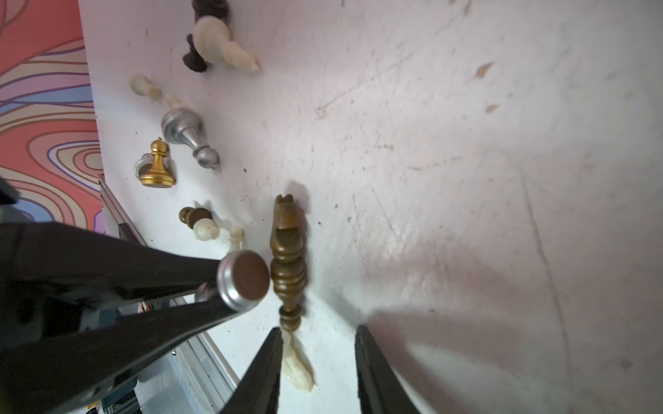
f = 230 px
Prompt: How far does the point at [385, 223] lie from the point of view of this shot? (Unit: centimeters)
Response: The camera is separated from the point at [385, 223] by 8.8 centimetres.

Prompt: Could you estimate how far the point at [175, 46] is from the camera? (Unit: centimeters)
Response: The camera is separated from the point at [175, 46] by 17.7 centimetres.

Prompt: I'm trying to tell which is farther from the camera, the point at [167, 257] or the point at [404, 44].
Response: For the point at [167, 257] versus the point at [404, 44], the deeper object is the point at [167, 257].

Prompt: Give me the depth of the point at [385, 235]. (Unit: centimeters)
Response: The camera is separated from the point at [385, 235] by 8.8 centimetres.

